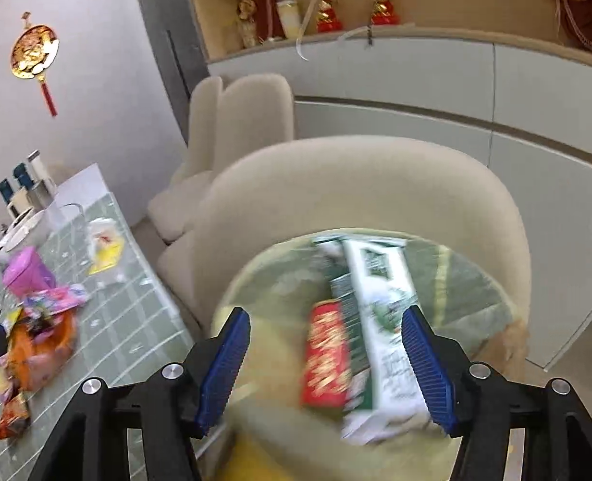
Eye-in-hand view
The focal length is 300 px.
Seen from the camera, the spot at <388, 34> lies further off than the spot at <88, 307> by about 0.19 m.
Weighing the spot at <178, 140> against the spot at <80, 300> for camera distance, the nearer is the spot at <80, 300>.
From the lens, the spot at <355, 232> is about 0.28 m away.
